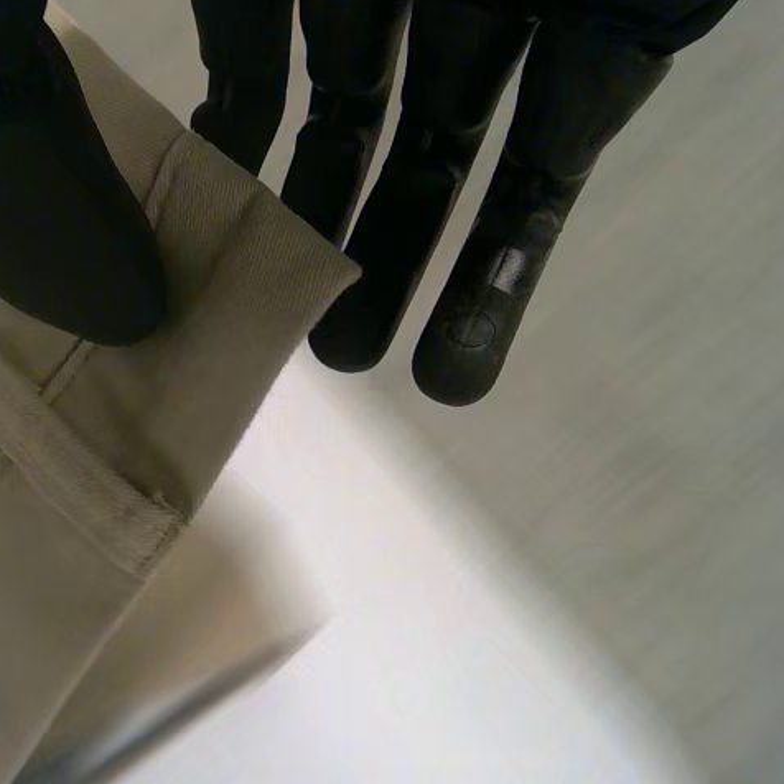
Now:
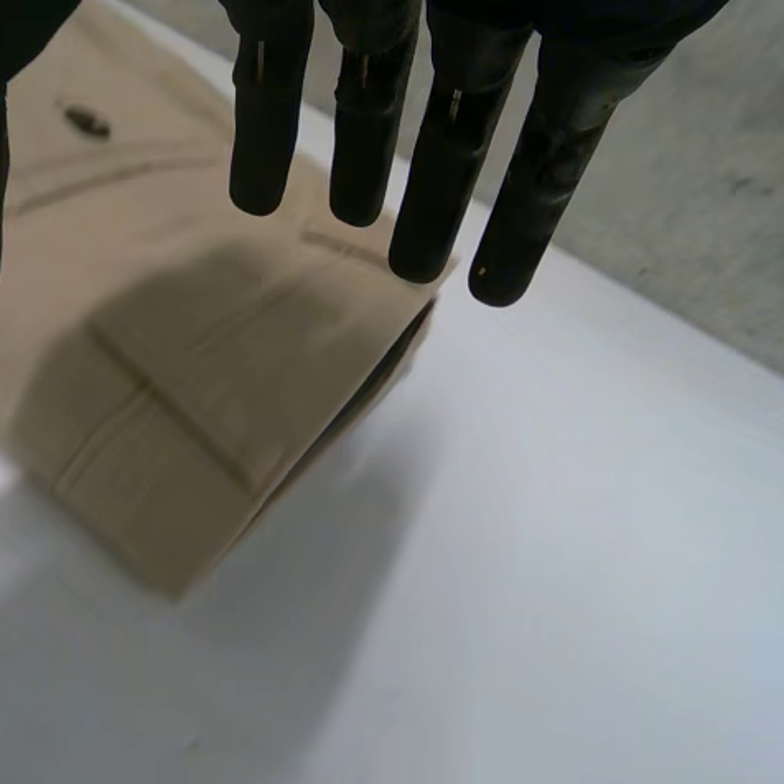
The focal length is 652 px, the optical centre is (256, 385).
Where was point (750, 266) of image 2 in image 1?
[579, 593]
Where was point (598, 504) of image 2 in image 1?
out of view
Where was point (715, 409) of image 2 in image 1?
[503, 742]
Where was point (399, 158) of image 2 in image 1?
[319, 388]
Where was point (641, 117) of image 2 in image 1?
[524, 437]
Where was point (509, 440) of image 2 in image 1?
out of view
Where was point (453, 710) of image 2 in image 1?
out of view
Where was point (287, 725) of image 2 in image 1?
out of view
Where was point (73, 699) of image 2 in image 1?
out of view
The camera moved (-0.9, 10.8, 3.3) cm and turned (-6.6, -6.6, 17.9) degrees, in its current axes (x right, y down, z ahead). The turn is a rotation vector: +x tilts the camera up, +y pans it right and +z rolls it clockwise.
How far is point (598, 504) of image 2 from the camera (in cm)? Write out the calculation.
In image 1: out of view, so can't triangulate
Depth ≈ 25.4 cm
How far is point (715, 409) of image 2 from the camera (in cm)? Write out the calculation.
In image 1: (503, 742)
Lens distortion: small
With the camera's turn undone = (503, 742) rotated by (6.6, 6.6, -17.9) degrees = (667, 565)
Shift in y = 565 − 409 = 156 px
Pixels from centre = 565 − 385 = 180 px
Depth = (focal length × move down − pixels from centre × move ahead) ÷ shift = (652 × 10.8 − 180 × 3.3) ÷ 156 = (7041.6 − 594) ÷ 156 = 6447.6 ÷ 156 = 41.3 cm
